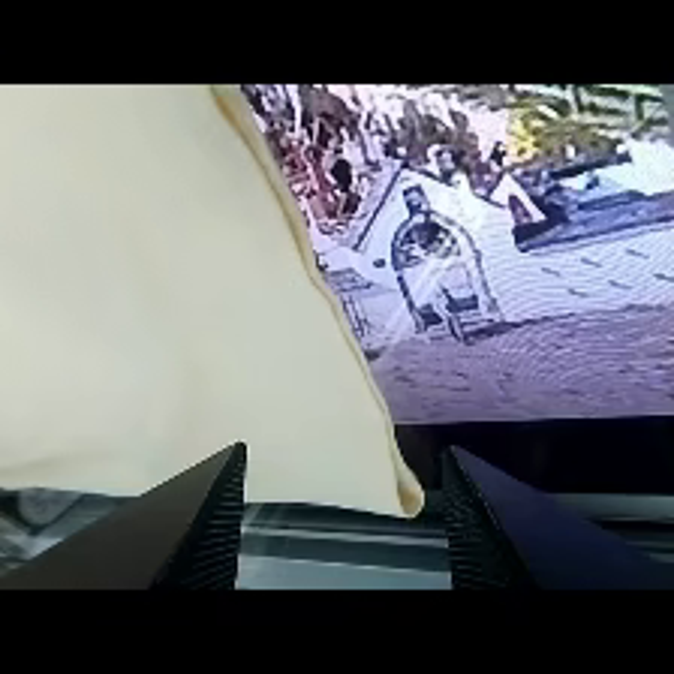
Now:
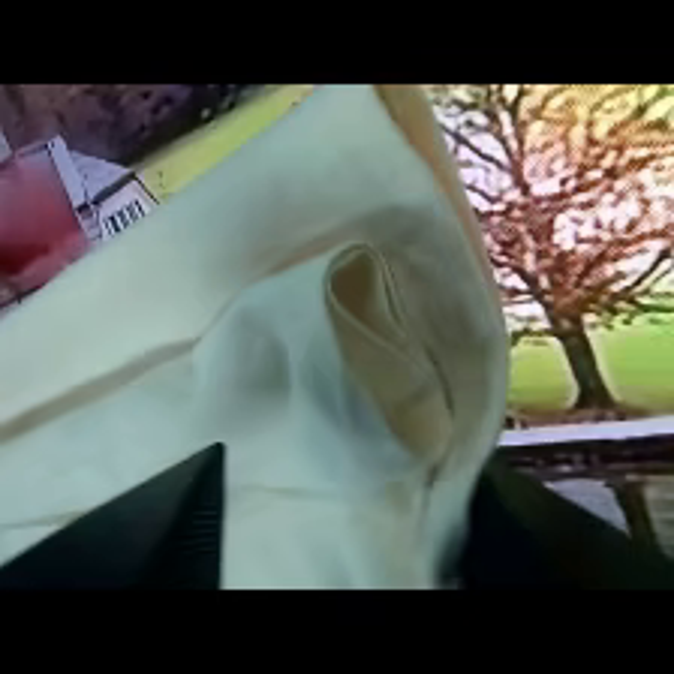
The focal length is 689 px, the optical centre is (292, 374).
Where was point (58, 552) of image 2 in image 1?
on the gripper
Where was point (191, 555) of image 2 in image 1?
on the gripper
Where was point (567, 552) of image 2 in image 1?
on the gripper
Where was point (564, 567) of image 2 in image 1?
on the gripper
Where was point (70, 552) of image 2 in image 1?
on the gripper
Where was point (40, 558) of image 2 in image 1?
on the gripper
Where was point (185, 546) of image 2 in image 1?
on the gripper
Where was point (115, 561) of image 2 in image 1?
on the gripper
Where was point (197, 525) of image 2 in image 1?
on the gripper
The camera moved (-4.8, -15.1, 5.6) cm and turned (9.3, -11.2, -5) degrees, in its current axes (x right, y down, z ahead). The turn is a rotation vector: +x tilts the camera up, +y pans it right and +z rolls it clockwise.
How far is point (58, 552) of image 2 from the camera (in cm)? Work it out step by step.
Match in image 1: it moves with the camera, so can't triangulate
Depth ≈ 11.4 cm
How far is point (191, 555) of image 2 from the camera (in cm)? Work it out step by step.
Match in image 1: it moves with the camera, so can't triangulate
Depth ≈ 14.9 cm
